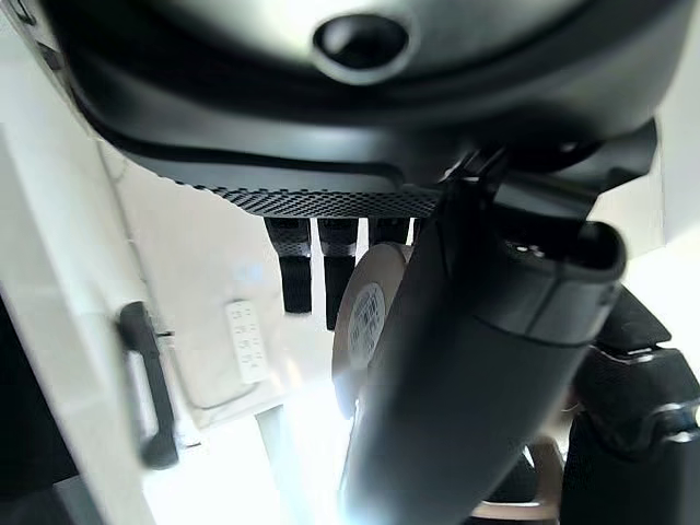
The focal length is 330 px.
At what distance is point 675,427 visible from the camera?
13.1 cm

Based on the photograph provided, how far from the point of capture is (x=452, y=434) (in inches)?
3.19

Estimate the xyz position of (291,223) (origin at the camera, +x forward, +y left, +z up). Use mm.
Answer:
(135, 30, 22)

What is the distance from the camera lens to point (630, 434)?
137mm

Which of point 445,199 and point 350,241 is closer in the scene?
point 445,199

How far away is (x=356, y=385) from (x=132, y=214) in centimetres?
79.1

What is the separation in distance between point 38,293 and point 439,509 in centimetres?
33.9

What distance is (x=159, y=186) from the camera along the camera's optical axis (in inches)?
28.89

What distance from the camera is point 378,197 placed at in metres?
0.087

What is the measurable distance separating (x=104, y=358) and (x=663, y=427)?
0.403 metres

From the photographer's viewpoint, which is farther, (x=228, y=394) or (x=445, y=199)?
(x=228, y=394)

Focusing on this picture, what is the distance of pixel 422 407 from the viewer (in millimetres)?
80

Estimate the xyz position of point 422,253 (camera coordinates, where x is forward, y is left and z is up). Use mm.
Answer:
(74, -13, 5)

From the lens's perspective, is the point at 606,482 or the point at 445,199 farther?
the point at 606,482

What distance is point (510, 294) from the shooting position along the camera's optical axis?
6.1cm

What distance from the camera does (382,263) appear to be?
119 mm

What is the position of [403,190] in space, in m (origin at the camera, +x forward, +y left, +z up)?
(0.074, -0.008, 0.019)

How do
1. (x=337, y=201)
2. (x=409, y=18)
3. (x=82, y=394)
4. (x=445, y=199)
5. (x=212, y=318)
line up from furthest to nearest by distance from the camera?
(x=212, y=318)
(x=82, y=394)
(x=337, y=201)
(x=445, y=199)
(x=409, y=18)

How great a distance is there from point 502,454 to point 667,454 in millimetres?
105

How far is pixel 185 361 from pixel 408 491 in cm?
82.4

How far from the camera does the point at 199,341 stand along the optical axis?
79.1 cm

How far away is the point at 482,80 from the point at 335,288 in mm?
127

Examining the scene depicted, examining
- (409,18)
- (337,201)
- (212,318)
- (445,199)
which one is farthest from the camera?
(212,318)
